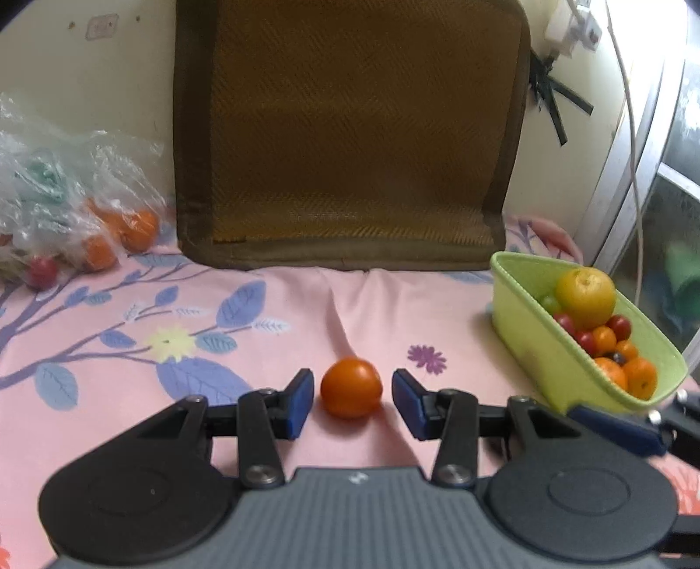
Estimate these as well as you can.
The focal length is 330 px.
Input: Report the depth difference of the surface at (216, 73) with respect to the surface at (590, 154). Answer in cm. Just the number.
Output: -20.2
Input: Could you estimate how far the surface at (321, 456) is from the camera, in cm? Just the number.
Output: 13.2
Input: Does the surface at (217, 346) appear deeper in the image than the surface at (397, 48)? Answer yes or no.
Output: no
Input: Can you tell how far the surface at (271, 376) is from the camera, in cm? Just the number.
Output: 16.3
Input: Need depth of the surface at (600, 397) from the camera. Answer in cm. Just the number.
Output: 13.6
